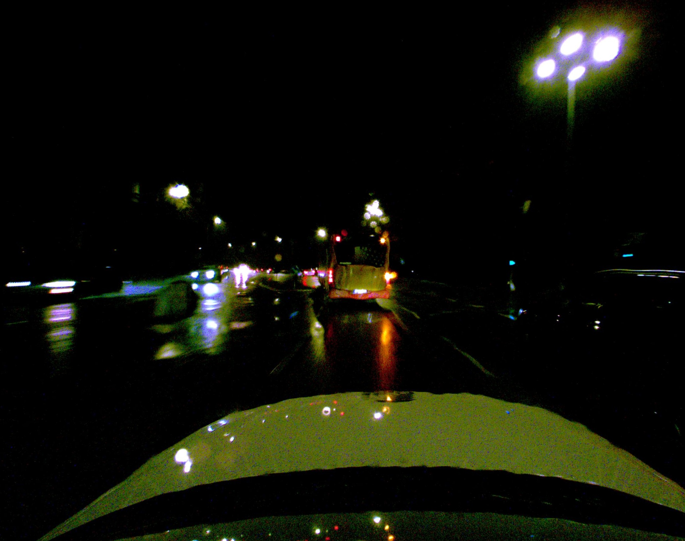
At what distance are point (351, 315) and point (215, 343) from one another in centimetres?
687

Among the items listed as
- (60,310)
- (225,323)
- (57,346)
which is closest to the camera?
(57,346)

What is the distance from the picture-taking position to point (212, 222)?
41414 mm

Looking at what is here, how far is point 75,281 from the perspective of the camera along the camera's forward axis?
15513 mm

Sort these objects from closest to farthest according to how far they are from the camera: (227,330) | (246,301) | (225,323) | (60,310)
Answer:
(227,330) → (225,323) → (60,310) → (246,301)

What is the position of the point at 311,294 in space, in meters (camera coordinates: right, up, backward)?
(-1.73, -1.39, -19.59)

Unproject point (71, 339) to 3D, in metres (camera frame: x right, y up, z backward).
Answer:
(-5.32, -1.35, -7.25)

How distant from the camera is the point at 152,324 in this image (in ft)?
29.7

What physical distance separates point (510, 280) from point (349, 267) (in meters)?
19.0

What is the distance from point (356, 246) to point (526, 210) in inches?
532

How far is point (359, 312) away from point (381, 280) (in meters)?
1.56

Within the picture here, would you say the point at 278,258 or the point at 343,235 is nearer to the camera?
the point at 343,235

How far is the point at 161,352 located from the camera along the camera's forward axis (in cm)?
634

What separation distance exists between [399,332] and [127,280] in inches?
646

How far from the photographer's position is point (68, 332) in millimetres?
8027

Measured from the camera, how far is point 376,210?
39.1m

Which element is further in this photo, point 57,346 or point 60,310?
point 60,310

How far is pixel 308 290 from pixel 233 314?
11447 mm

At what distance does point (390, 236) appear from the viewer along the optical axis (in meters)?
13.2

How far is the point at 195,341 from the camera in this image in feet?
23.8

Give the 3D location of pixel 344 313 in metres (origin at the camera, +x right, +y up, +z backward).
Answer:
(0.14, -1.69, -12.96)

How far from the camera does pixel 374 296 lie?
13.1m

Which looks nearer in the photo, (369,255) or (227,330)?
(227,330)
